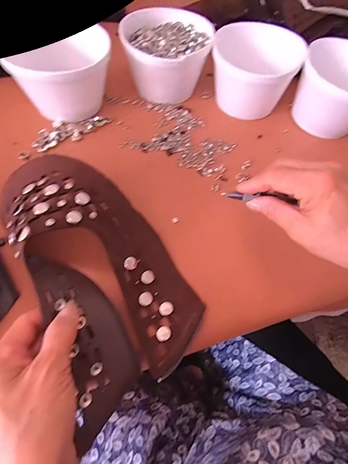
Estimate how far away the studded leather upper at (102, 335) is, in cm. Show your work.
Edges: (18, 168), (103, 428)
Real span ≈ 24.7 cm
Span in pixels = √((103 − 18)² + (428 − 168)²) = 274 px
Focal length ≈ 290 px
Distance from the camera = focal length × real span ÷ span in pixels = 290 × 24.7 ÷ 274 = 26.1 cm
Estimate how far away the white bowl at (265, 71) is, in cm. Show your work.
Edges: (257, 21), (257, 119)
Real span ≈ 13.8 cm
Span in pixels = 119 − 21 = 98 px
Distance from the camera = focal length × real span ÷ span in pixels = 290 × 13.8 ÷ 98 = 40.8 cm
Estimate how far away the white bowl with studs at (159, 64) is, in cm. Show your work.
Edges: (118, 31), (215, 31)
Real span ≈ 14.0 cm
Span in pixels = 215 − 118 = 97 px
Distance from the camera = focal length × real span ÷ span in pixels = 290 × 14.0 ÷ 97 = 41.9 cm
